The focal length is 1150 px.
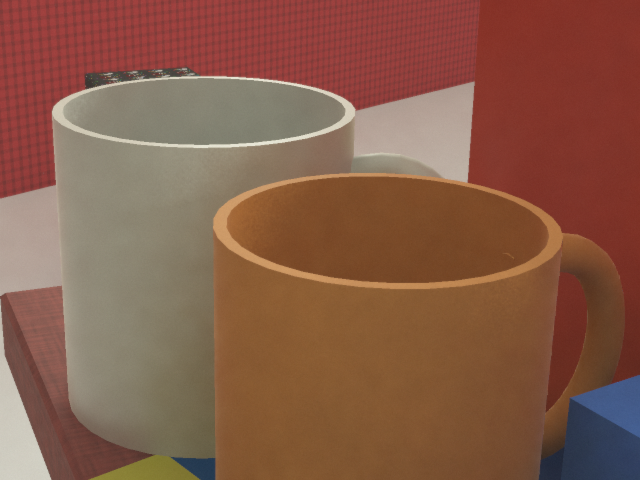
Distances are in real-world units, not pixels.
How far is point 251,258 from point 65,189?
113 millimetres

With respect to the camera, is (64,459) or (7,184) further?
(7,184)

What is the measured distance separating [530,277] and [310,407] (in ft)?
0.172

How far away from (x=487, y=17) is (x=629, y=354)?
0.106 meters

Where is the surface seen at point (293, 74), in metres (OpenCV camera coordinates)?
(-0.079, -0.492, 3.409)

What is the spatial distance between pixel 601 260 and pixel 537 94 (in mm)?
62

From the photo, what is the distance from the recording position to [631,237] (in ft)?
1.035

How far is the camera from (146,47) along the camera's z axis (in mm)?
2968

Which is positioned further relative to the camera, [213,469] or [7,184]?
[7,184]

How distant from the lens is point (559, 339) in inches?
13.52

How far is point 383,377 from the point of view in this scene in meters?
0.229

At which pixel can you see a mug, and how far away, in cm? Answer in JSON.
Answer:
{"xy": [396, 345], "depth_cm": 22.7}

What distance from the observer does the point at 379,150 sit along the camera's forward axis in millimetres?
3231

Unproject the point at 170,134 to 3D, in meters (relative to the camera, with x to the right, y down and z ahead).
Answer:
(-0.051, -0.036, 0.390)

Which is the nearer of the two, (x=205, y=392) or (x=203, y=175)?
(x=203, y=175)

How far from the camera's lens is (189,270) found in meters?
0.316

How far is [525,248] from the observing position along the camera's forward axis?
10.79 inches

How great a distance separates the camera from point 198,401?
0.330 meters
